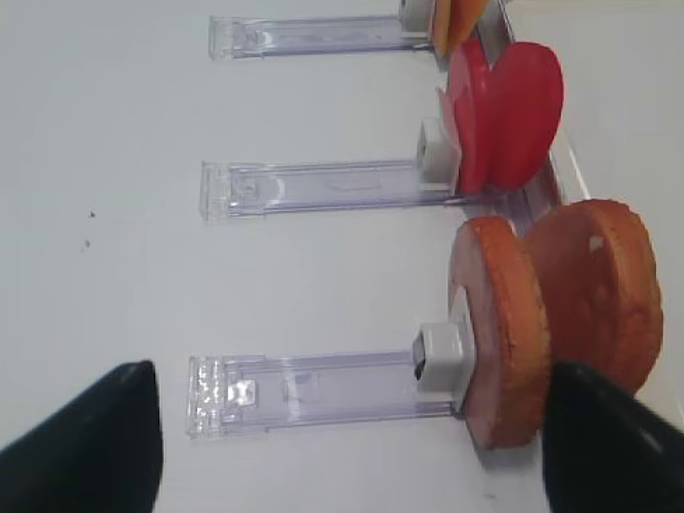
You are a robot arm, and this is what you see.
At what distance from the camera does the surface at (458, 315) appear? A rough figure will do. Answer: Maybe 30 centimeters.
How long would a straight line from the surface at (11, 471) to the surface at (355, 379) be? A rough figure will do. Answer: Close to 26 centimeters.
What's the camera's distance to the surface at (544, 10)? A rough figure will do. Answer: Around 48 centimeters.
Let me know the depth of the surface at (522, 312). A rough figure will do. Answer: Roughly 24 centimeters from the viewpoint.
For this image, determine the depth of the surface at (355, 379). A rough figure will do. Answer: Looks like 33 centimeters.
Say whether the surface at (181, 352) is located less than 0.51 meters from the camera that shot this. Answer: Yep.
